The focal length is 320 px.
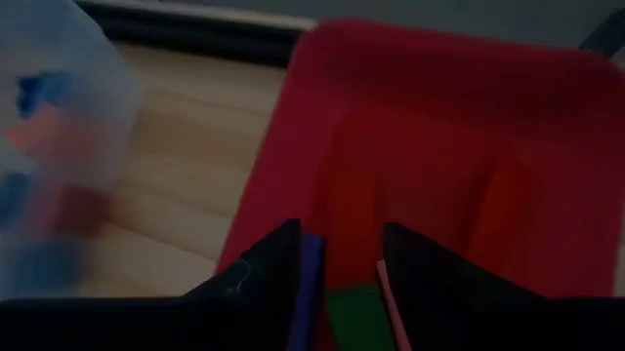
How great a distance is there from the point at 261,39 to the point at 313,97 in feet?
0.246

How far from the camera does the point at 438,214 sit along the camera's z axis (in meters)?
0.168

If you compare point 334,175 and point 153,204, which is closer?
point 334,175

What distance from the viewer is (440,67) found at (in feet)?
0.471

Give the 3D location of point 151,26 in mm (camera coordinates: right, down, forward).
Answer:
(-119, -109, 227)

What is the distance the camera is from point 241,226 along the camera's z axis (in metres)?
0.129

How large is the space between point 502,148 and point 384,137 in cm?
6.1

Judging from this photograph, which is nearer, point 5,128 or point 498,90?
point 498,90

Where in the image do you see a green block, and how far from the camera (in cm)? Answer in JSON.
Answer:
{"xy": [354, 311], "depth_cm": 13.8}

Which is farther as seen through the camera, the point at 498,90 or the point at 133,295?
the point at 133,295

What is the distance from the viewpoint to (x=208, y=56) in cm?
22.6

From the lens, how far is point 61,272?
0.185m

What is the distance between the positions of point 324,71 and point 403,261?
10.2cm

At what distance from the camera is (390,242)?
9.7cm

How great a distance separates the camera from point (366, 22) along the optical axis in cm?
13.7

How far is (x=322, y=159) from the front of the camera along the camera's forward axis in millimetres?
182

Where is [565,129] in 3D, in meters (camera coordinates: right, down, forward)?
(0.109, -0.021, 0.136)

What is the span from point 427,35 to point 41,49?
0.282 metres
